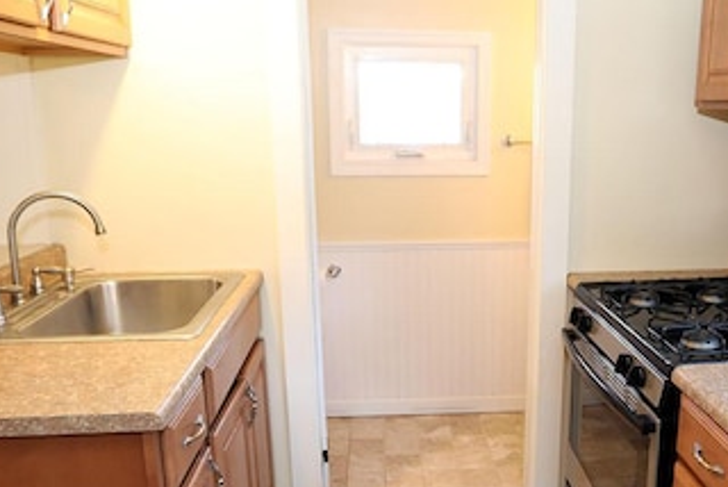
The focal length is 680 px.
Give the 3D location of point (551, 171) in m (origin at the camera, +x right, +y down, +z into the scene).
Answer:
(0.65, -0.24, 2.28)

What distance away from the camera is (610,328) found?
1.86 metres

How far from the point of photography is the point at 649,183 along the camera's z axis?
2302mm

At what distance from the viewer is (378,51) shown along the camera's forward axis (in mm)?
3198

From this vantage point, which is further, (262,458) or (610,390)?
(262,458)

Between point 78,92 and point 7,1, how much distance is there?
0.74 meters

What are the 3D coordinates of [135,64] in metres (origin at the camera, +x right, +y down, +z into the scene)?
(-0.69, -0.55, 2.29)

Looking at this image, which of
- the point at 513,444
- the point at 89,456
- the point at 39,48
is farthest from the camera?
the point at 513,444

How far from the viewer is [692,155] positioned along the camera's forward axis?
2286mm

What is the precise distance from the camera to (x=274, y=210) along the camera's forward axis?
92.3 inches

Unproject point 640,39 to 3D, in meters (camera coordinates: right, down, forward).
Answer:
(0.94, -0.69, 2.22)

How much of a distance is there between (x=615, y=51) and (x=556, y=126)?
1.06ft

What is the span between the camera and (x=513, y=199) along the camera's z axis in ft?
10.6

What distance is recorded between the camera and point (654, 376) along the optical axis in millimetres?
1531

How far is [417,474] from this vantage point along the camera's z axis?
9.40ft

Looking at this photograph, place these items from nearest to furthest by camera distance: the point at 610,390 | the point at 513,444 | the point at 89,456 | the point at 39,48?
the point at 89,456
the point at 610,390
the point at 39,48
the point at 513,444

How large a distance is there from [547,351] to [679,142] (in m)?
0.88

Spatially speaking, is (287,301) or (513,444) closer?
(287,301)

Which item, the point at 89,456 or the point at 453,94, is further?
the point at 453,94

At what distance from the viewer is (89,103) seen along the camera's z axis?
7.60 feet

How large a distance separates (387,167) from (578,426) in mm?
1575

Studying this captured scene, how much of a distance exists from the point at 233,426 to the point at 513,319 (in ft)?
5.85

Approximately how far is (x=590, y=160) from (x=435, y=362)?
1478 millimetres
